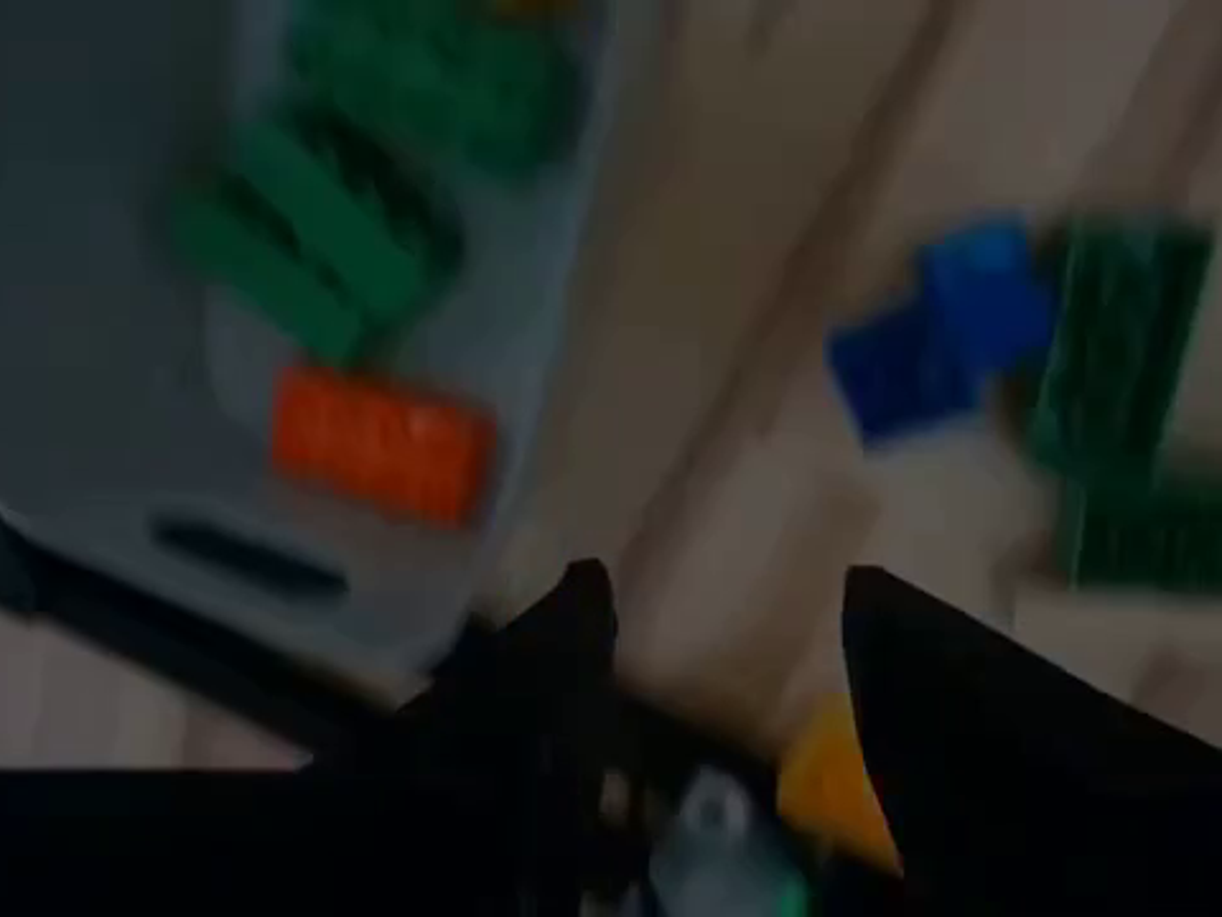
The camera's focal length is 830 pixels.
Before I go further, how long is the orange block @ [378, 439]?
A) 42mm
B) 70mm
B)
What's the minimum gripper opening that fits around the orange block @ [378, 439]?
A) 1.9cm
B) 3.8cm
B)
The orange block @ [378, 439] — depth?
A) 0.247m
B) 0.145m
A)
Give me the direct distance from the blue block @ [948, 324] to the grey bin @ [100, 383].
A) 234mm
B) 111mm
A)
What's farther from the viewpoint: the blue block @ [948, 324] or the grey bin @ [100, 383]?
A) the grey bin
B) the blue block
A)
